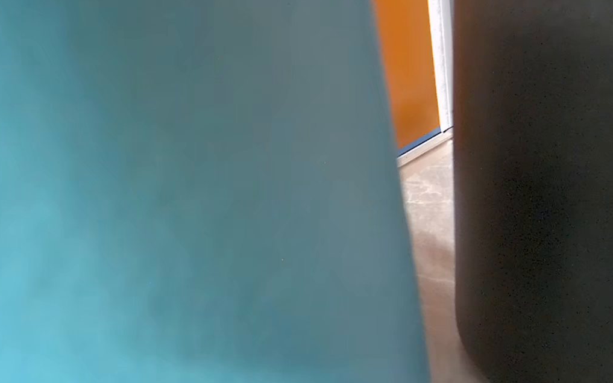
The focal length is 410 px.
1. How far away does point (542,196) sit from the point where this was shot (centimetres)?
approximately 13.8 cm
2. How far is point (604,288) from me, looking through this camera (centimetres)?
approximately 14.0 cm
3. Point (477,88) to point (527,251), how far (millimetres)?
approximately 54 mm
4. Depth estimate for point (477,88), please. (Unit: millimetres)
approximately 140 mm
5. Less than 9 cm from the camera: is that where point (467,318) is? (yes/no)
no
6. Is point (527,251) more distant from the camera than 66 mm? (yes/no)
yes
